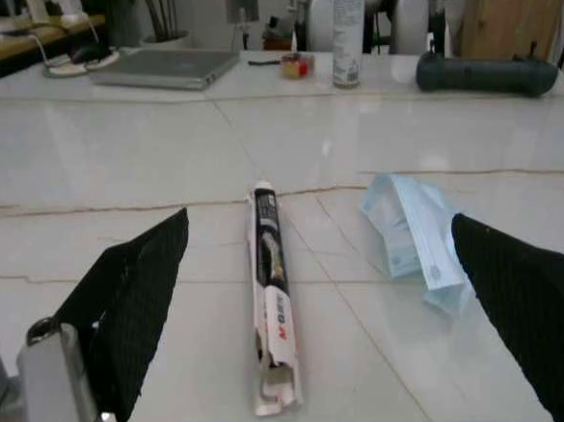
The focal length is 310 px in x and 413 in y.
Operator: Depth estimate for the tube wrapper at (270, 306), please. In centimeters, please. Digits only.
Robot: 23.4
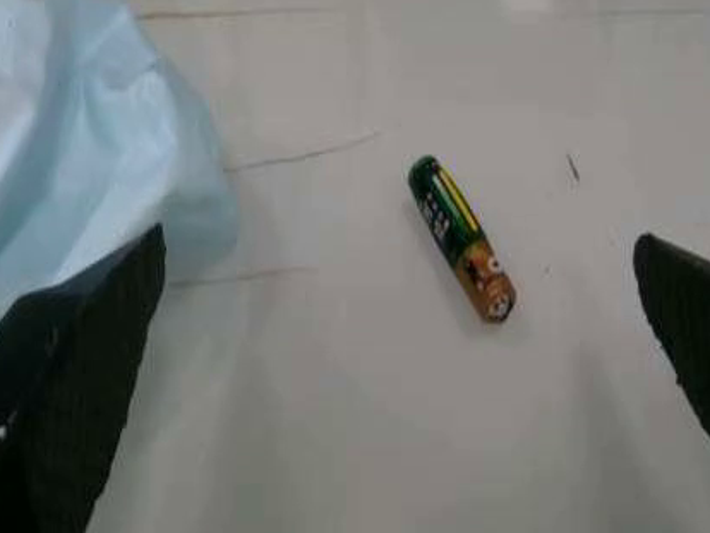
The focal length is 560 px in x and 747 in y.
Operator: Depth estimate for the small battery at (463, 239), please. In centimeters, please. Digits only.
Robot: 14.8
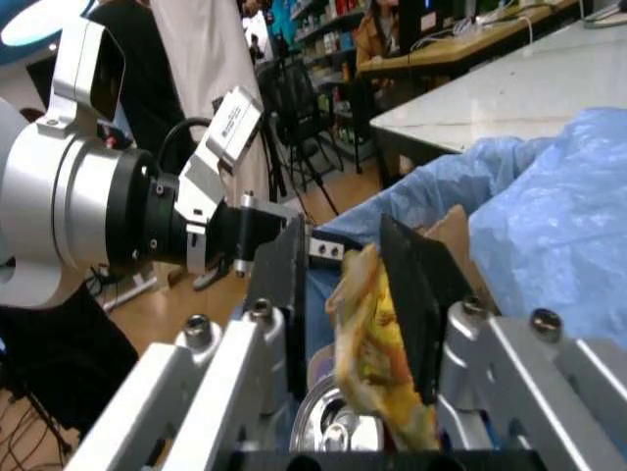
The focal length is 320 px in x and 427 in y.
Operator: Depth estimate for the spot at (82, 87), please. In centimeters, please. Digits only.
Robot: 25.9
